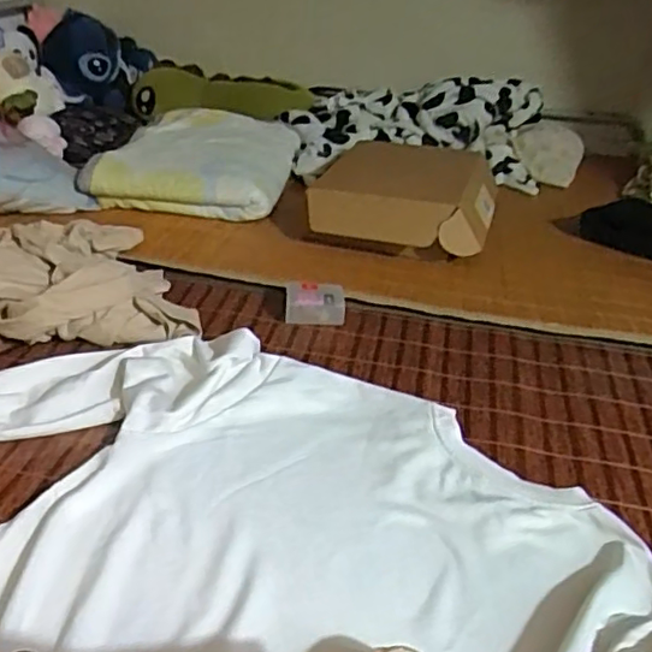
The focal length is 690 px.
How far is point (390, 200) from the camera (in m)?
1.186
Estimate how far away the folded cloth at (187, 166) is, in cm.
137.7
